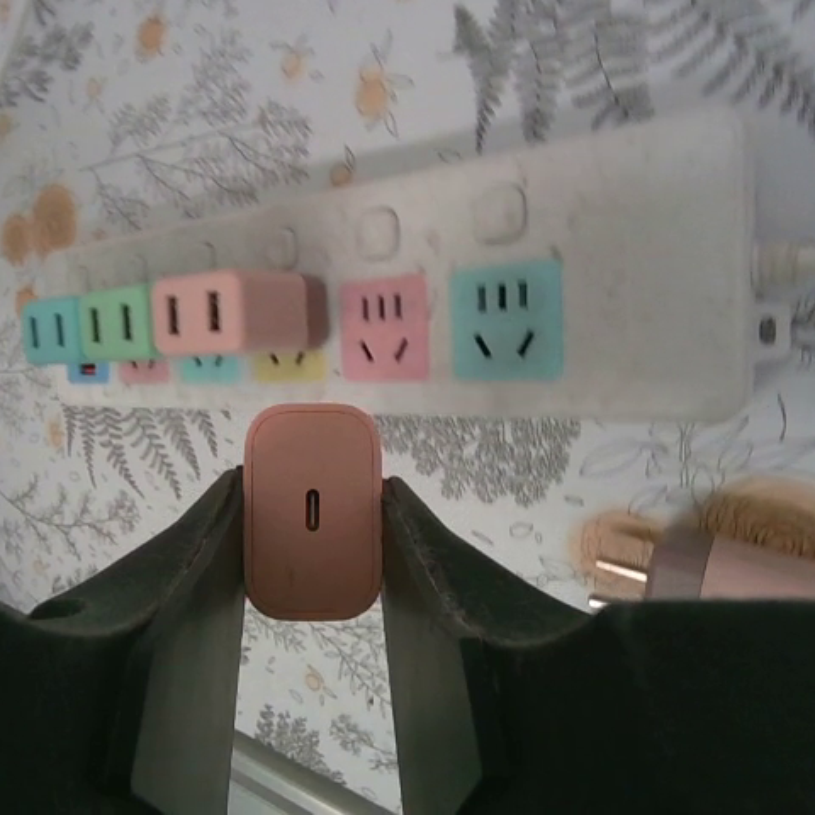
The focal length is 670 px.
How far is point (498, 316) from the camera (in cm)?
19.7
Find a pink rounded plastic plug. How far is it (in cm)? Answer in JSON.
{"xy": [311, 549], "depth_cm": 13.3}
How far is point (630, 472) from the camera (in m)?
0.21
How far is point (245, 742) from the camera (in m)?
0.34
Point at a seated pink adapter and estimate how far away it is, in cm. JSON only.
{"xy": [236, 313], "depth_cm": 19.8}
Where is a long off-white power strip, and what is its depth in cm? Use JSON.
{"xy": [640, 185], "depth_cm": 17.0}
